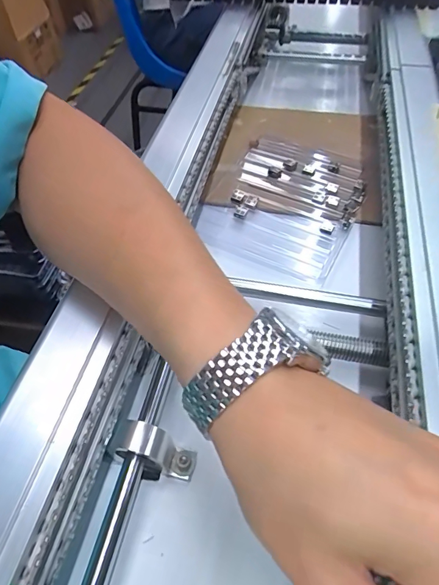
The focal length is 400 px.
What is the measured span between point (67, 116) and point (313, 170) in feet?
1.07

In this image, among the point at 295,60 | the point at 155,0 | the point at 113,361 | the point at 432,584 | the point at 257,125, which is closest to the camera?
the point at 432,584

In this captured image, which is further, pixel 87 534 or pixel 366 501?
pixel 87 534

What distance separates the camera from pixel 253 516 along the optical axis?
0.482 ft

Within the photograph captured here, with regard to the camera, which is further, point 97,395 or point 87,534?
point 87,534

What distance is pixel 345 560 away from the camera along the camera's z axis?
13.0cm

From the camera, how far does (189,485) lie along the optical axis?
0.30 m

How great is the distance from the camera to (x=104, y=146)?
0.855 feet

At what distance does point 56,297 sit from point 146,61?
0.72 m

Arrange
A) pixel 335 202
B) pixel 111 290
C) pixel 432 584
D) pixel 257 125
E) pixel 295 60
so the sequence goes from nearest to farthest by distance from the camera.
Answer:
pixel 432 584, pixel 111 290, pixel 335 202, pixel 257 125, pixel 295 60

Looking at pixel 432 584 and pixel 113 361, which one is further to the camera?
pixel 113 361

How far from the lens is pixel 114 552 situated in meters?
0.27

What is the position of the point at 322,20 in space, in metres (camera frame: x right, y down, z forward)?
(0.168, -0.446, 0.656)

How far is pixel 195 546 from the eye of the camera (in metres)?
0.28

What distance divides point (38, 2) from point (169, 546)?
2218 mm

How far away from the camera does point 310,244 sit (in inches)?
17.13

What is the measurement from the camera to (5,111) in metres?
0.24

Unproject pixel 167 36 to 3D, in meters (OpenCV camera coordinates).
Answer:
(-0.130, -0.640, 0.997)

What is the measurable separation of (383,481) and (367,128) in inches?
22.12

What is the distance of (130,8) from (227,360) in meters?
1.10

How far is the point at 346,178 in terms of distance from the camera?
496 mm

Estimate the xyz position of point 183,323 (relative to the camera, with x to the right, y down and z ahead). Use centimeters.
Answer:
(-1.6, 1.4, 17.9)

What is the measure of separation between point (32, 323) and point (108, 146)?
1.592 feet
